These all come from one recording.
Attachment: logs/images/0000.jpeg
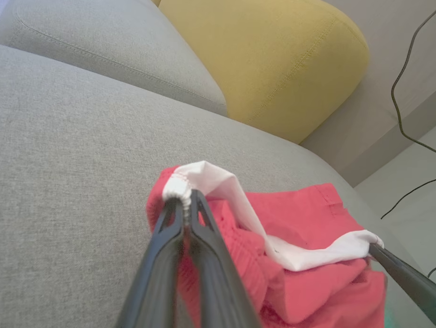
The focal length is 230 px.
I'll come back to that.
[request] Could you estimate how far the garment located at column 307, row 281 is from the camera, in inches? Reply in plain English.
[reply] The picture puts the garment located at column 307, row 281 at a depth of 7.0 inches.
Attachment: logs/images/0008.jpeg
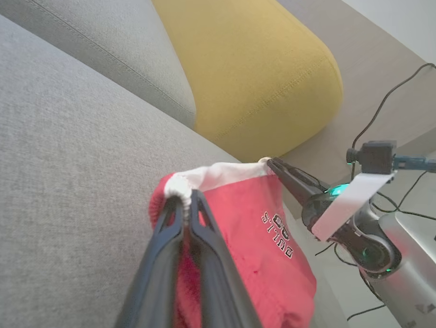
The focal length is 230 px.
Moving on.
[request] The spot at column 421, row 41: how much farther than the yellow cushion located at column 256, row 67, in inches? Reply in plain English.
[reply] The spot at column 421, row 41 sits deeper in the scene than the yellow cushion located at column 256, row 67, by 12.6 inches.
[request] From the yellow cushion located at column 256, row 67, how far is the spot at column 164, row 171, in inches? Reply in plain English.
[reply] The distance from the yellow cushion located at column 256, row 67 to the spot at column 164, row 171 is 19.6 inches.
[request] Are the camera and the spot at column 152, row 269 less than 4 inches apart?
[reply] yep
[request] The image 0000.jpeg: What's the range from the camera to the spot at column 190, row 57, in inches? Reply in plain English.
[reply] The spot at column 190, row 57 appears at a camera distance of 29.7 inches.
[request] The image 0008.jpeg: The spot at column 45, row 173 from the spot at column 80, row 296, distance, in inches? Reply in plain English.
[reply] Between the spot at column 45, row 173 and the spot at column 80, row 296, the distance is 2.6 inches.
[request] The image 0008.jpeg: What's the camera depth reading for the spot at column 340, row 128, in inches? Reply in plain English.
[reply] The z-distance from the camera to the spot at column 340, row 128 is 30.0 inches.
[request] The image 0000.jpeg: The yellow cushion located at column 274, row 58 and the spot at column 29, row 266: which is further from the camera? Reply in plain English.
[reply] Comparing how far the yellow cushion located at column 274, row 58 and the spot at column 29, row 266 are from the camera, the farther is the yellow cushion located at column 274, row 58.
